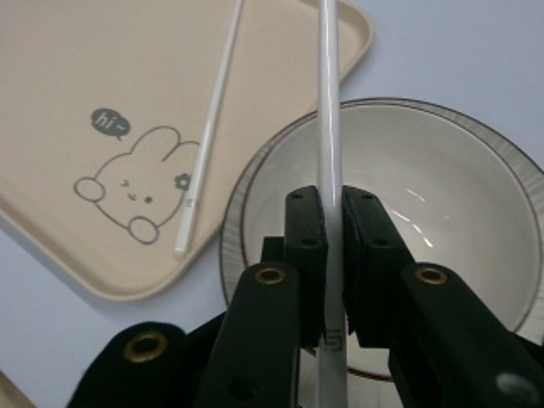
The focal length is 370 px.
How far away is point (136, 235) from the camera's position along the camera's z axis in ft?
0.73

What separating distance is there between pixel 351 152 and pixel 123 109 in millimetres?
169

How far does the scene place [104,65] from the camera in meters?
0.28

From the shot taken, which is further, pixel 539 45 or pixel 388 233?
pixel 539 45

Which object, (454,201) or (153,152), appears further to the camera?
(153,152)

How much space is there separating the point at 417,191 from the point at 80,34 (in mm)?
278

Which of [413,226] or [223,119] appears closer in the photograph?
[413,226]

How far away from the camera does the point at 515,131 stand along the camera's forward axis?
0.24 metres

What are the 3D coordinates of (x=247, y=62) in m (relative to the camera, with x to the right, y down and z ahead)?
(-0.018, -0.105, 0.274)

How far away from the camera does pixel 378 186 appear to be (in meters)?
0.19

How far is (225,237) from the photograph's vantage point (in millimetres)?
188

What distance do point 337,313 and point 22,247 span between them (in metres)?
0.21

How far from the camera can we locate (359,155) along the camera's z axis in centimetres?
18.2

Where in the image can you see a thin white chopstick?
(328, 102)

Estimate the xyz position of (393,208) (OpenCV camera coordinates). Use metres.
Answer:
(0.066, 0.002, 0.195)

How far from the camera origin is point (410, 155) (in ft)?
0.58

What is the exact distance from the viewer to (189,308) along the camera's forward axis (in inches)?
8.12

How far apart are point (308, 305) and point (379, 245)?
20mm
